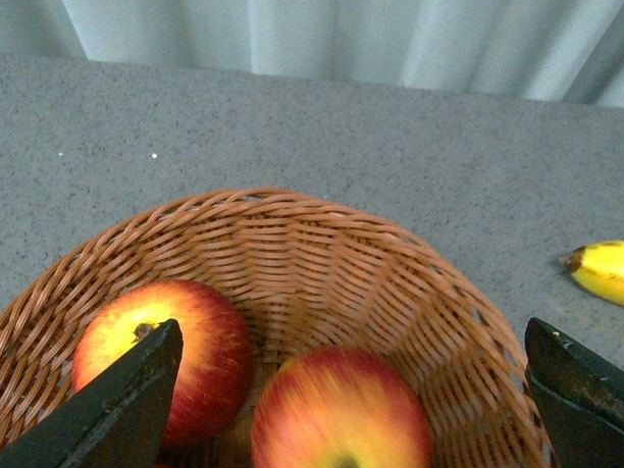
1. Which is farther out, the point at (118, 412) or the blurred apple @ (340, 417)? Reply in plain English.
Of the two, the point at (118, 412) and the blurred apple @ (340, 417), the farther is the blurred apple @ (340, 417).
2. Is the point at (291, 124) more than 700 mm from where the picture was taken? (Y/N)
N
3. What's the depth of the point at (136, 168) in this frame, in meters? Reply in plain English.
The z-distance from the camera to the point at (136, 168) is 0.307 m.
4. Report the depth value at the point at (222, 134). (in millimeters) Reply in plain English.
Relative to the camera, the point at (222, 134) sits at a depth of 334 mm.
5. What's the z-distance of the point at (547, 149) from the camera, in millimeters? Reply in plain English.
Relative to the camera, the point at (547, 149) sits at a depth of 347 mm.
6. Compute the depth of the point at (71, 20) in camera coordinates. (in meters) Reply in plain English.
From the lens, the point at (71, 20) is about 0.362 m away.
